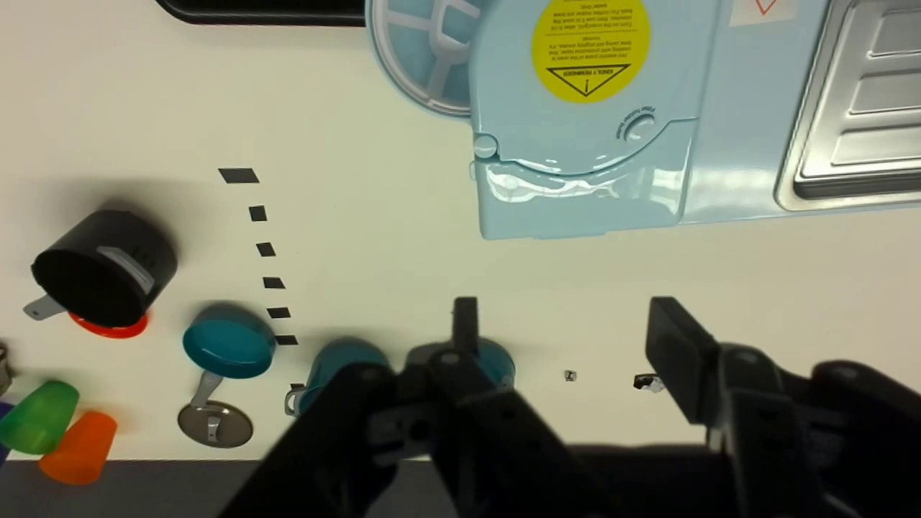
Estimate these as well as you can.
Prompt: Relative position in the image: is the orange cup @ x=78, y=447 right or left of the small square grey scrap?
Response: left

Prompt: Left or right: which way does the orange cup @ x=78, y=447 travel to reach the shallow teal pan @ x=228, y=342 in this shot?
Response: right

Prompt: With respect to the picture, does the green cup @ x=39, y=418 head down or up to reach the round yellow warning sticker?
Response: up

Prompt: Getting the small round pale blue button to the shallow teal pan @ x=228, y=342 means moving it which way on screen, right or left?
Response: left

